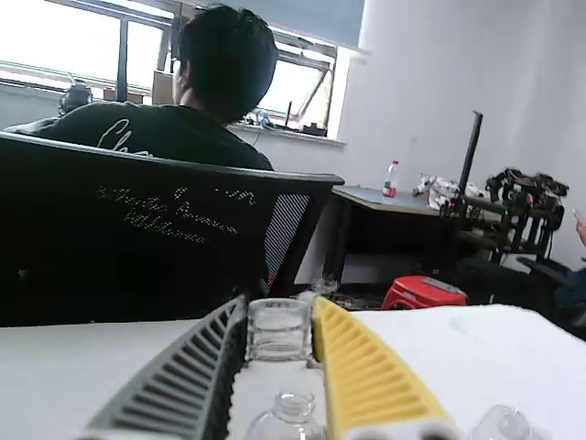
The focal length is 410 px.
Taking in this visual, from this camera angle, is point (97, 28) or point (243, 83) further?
point (97, 28)

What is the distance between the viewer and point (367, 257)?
2230mm

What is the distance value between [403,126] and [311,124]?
57.8 cm

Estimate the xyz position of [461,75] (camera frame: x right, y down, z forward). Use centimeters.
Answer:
(101.1, -87.8, 251.2)

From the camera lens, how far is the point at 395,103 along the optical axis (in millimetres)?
2404

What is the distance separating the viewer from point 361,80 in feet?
7.577

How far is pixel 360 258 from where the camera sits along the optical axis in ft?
7.276

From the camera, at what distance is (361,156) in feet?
7.879

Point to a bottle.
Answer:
[277,328]

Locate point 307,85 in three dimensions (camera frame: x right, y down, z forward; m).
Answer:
(0.066, -0.726, 2.225)

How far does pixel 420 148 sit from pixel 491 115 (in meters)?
0.550

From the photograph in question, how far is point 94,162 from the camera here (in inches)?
20.05

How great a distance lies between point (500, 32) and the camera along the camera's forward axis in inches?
99.82

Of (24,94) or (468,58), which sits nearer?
(24,94)

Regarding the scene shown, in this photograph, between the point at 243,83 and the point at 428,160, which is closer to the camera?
the point at 243,83

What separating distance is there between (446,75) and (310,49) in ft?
2.875

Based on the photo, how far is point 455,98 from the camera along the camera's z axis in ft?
8.313

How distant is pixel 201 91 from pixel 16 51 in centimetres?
155.6
